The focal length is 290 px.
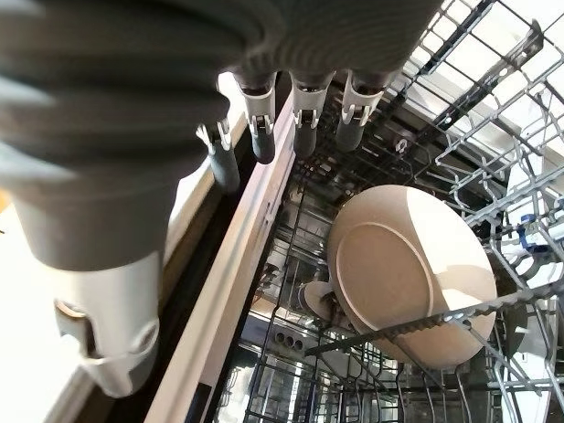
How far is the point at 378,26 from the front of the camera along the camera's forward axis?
7.5cm

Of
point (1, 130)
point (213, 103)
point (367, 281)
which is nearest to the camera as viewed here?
point (1, 130)

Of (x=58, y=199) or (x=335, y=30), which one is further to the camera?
(x=335, y=30)

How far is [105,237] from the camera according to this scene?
6.1cm

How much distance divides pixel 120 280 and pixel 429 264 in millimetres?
353

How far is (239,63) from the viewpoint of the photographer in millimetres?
71

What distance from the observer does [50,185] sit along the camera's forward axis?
5.0 cm

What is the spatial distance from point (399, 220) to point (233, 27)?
35.3cm

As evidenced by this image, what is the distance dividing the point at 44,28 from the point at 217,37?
0.028 metres

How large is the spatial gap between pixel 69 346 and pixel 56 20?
0.264 ft

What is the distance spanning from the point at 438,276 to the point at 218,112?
0.348 m

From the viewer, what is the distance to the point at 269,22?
0.067 meters

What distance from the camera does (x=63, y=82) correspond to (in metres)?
0.045

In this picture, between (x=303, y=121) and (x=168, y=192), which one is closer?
(x=168, y=192)

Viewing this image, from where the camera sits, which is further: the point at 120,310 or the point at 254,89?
the point at 254,89

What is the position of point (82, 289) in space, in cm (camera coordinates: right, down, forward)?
(-4.8, 1.9, 6.7)

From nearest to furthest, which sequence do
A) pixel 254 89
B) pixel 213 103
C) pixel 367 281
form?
pixel 213 103 < pixel 254 89 < pixel 367 281

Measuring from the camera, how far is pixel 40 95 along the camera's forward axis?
0.144 feet

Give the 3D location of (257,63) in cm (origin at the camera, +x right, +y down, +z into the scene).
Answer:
(-0.7, -4.1, 8.3)

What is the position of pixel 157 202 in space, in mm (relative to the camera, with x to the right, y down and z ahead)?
(-29, -2, 66)

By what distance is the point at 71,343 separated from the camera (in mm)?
75

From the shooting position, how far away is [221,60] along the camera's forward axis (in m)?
0.062
